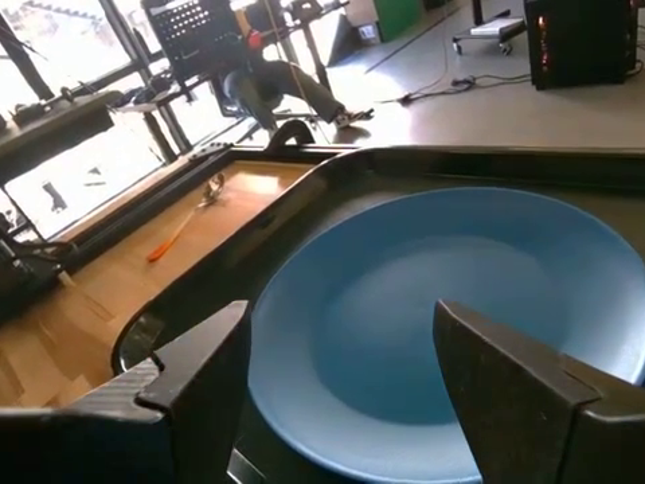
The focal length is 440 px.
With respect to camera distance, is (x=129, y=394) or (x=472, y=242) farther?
(x=472, y=242)

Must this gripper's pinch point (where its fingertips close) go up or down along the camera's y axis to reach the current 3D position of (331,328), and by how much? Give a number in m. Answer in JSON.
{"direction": "down", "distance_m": 0.044}

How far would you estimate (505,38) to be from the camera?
10.558 feet

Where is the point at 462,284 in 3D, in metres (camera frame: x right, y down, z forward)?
(0.097, 0.029, 0.307)

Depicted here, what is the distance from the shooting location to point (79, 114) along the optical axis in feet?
3.025

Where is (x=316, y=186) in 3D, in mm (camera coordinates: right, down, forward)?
(-8, -64, 506)

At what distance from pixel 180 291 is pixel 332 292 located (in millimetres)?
153

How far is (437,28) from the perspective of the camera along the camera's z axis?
168.39 inches

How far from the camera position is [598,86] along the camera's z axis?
2385 mm

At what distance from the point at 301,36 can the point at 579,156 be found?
3.378 meters

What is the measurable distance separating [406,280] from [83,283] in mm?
413

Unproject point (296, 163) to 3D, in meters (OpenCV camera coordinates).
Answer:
(-0.038, -0.111, 0.620)

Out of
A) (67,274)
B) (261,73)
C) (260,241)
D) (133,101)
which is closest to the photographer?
(260,241)

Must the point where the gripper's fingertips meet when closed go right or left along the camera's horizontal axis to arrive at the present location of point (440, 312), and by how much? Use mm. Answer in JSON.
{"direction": "right", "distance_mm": 21}

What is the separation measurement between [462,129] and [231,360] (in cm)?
263.7

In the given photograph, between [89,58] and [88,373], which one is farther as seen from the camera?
[89,58]

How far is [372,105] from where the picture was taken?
328.2 centimetres

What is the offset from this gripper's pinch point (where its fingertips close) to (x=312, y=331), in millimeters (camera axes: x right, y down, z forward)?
(-14, 46, 209)

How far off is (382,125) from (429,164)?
2599mm

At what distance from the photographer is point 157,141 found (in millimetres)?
2759

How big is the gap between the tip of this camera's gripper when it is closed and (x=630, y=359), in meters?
0.173

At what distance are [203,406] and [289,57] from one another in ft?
10.747

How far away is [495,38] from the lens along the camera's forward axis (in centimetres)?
325.3

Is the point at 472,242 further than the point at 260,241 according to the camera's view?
No

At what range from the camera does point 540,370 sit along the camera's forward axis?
0.070 meters

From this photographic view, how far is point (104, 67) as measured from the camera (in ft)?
10.669

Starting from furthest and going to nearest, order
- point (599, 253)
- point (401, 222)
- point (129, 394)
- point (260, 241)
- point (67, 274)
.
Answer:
1. point (67, 274)
2. point (260, 241)
3. point (401, 222)
4. point (599, 253)
5. point (129, 394)
